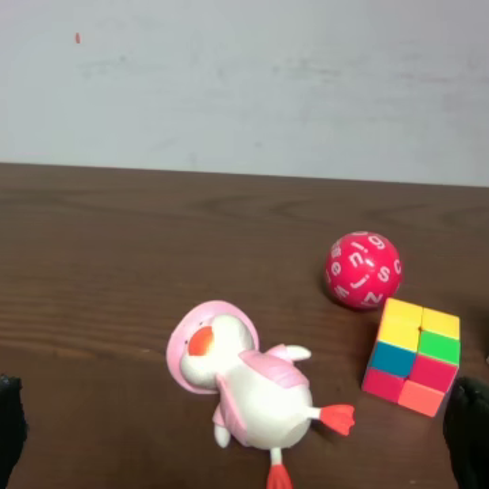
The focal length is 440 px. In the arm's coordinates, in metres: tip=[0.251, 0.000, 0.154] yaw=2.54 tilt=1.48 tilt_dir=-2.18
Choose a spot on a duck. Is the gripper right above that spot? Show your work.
Duck: at (266, 413)
Spot straight below the gripper: below the image
Offset right in the image ~ 0.028 m
Offset up in the image ~ 0.093 m
Image right, in the arm's axes = (cos(yaw), sin(yaw)) = (cos(2.54), sin(2.54)) = (-0.824, 0.566)
Image up, in the arm's axes = (-sin(yaw), cos(yaw)) = (-0.566, -0.824)
Move = offset right * image right + offset up * image up = 0.028 * (-0.824, 0.566) + 0.093 * (-0.566, -0.824) = (-0.076, -0.061) m
Goal = tip + move = (0.251, 0.000) + (-0.076, -0.061) = (0.175, -0.061) m
Length of the move = sqrt((-0.076)**2 + (-0.061)**2) = 0.097 m
Lined up (within 0.02 m)? 0.097 >= 0.02, so no
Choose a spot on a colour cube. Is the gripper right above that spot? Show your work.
Colour cube: at (410, 372)
Spot straight below the gripper: below the image
Offset right in the image ~ 0.123 m
Offset up in the image ~ 0.132 m
Image right, in the arm's axes = (cos(yaw), sin(yaw)) = (cos(2.54), sin(2.54)) = (-0.824, 0.566)
Image up, in the arm's axes = (-sin(yaw), cos(yaw)) = (-0.566, -0.824)
Move = offset right * image right + offset up * image up = 0.123 * (-0.824, 0.566) + 0.132 * (-0.566, -0.824) = (-0.176, -0.039) m
Goal = tip + move = (0.251, 0.000) + (-0.176, -0.039) = (0.075, -0.039) m
Length of the move = sqrt((-0.176)**2 + (-0.039)**2) = 0.180 m
Lined up (within 0.02 m)? 0.180 >= 0.02, so no
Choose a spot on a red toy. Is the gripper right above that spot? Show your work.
Red toy: at (363, 265)
Spot straight below the gripper: below the image
Offset right in the image ~ 0.112 m
Offset up in the image ~ 0.222 m
Image right, in the arm's axes = (cos(yaw), sin(yaw)) = (cos(2.54), sin(2.54)) = (-0.824, 0.566)
Image up, in the arm's axes = (-sin(yaw), cos(yaw)) = (-0.566, -0.824)
Move = offset right * image right + offset up * image up = 0.112 * (-0.824, 0.566) + 0.222 * (-0.566, -0.824) = (-0.218, -0.120) m
Goal = tip + move = (0.251, 0.000) + (-0.218, -0.120) = (0.033, -0.120) m
Length of the move = sqrt((-0.218)**2 + (-0.120)**2) = 0.249 m
Lined up (within 0.02 m)? 0.249 >= 0.02, so no
